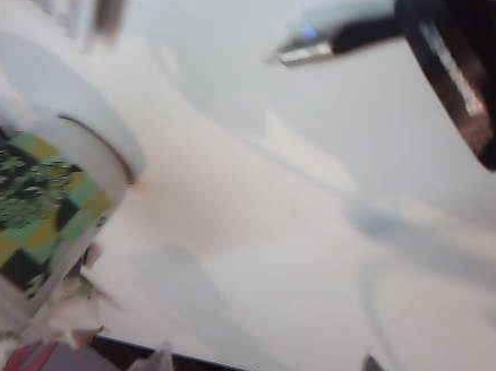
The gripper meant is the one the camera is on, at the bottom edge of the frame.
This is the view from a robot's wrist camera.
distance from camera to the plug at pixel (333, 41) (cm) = 12.5
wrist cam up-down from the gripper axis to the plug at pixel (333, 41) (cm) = 4.2 up
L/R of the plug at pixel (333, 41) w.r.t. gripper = right
